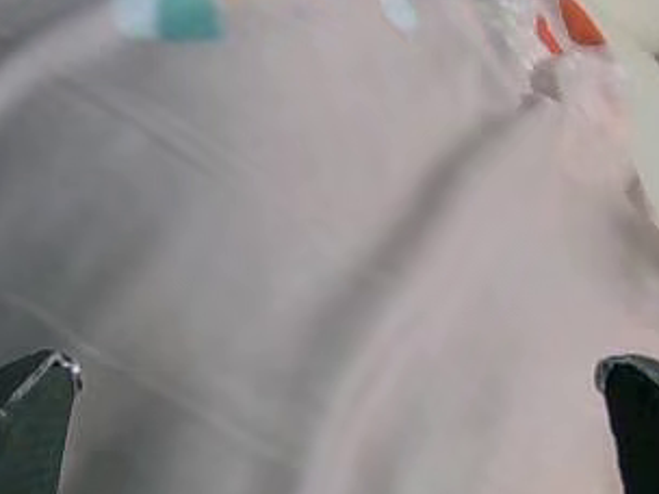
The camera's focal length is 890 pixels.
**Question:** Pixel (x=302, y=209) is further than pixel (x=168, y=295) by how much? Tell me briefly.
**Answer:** About 3.5cm.

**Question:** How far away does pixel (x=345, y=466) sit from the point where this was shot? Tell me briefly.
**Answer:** About 19.0cm from the camera.

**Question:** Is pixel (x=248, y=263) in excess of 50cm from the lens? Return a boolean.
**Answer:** False

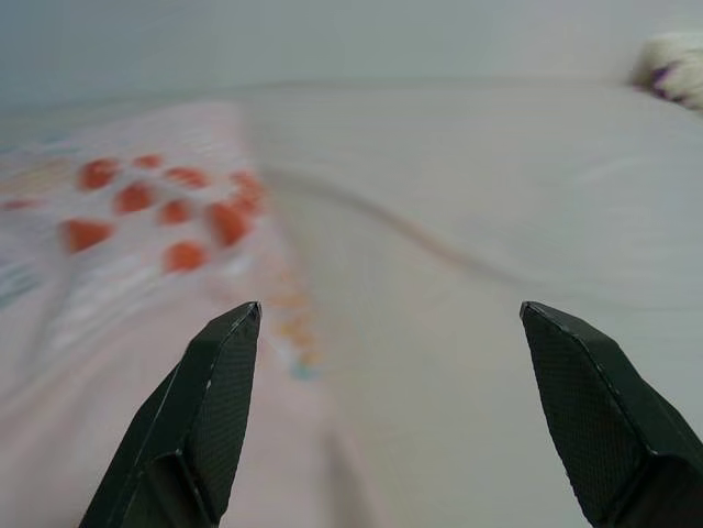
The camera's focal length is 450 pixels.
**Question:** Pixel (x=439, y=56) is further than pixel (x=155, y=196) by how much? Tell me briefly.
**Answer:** About 51.1cm.

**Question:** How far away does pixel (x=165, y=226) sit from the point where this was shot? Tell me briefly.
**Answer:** About 31.7cm from the camera.

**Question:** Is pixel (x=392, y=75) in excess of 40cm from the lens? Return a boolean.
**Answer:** True

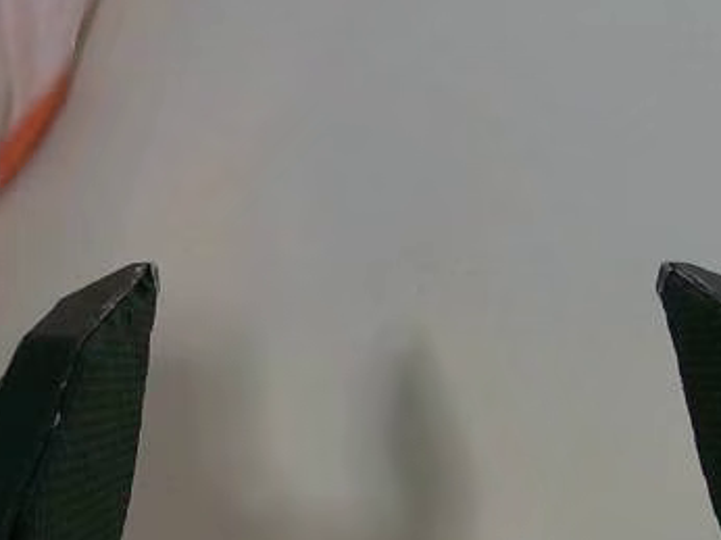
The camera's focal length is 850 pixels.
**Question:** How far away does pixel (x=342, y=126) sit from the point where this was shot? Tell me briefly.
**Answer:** About 27.8cm from the camera.

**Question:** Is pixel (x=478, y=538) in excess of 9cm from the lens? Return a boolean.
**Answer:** True

